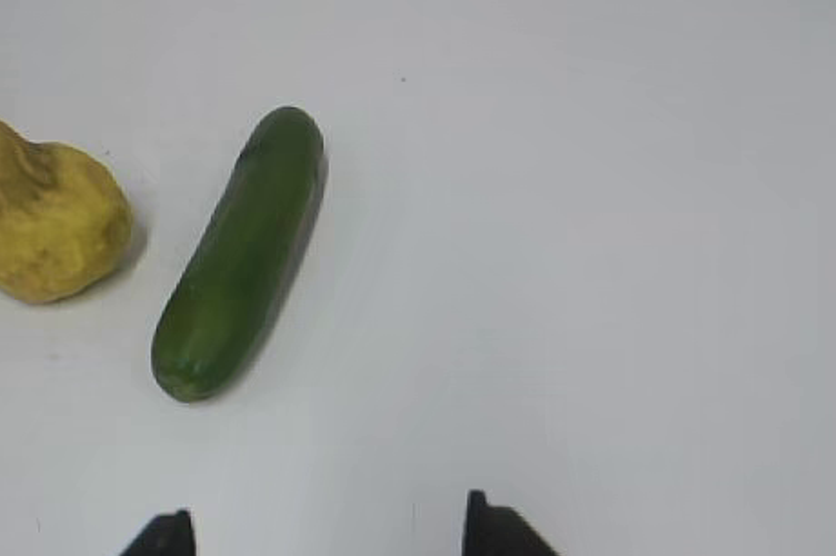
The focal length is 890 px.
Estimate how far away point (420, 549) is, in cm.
35.4
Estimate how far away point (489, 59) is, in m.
0.530
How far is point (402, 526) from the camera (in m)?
0.359
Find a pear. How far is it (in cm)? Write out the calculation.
Pixel: (46, 215)
Endpoints: (2, 289), (56, 145)
Span in pixels = sqrt((56 - 2)^2 + (289 - 145)^2) = 154 px
True span ≈ 6.8 cm
Depth = focal length * true span / span in pixels = 890 * 6.8 / 154 = 39.3 cm
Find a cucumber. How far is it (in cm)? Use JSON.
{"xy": [218, 315], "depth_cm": 37.1}
